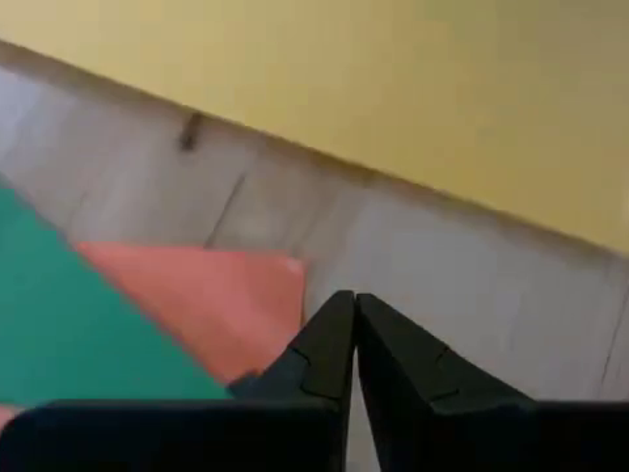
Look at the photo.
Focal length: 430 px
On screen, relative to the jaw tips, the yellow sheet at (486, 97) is higher.
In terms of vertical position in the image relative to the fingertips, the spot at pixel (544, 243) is further up.
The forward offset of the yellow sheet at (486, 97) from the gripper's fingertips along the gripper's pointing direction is 6 cm.
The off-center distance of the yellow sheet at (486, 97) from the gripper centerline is 5 cm to the right.
